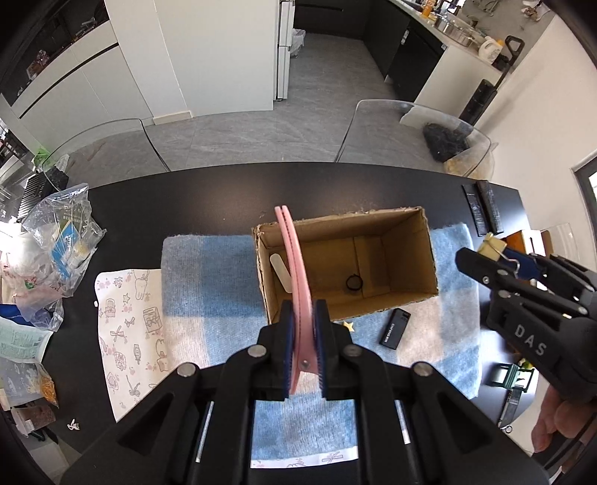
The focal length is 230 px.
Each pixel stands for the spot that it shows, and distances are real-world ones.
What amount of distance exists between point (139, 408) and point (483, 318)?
59.5cm

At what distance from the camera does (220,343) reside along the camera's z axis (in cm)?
30.9

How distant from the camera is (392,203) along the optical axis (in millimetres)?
432

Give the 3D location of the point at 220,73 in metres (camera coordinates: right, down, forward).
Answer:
(-0.495, -1.028, 1.006)

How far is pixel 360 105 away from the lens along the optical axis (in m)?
0.375

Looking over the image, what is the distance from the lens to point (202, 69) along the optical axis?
0.943m

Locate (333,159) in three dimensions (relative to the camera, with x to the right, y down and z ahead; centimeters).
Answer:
(17.6, -52.9, 130.4)

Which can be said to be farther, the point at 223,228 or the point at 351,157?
the point at 351,157

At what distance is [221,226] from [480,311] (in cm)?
58.3

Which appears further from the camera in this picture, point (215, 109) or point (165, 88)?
point (215, 109)

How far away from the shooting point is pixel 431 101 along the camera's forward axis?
46.15 inches

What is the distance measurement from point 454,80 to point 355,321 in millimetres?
1582

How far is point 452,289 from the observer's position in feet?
1.196

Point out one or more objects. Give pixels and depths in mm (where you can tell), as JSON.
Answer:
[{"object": "long pink hair clip", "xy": [296, 284], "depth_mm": 118}, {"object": "black ring", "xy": [353, 282]}, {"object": "black USB stick", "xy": [394, 329], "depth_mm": 339}]

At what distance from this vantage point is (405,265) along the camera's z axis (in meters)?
0.299

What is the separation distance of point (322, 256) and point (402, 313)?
6.58 inches

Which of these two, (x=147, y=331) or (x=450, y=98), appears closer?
(x=147, y=331)

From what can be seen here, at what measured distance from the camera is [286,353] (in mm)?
75
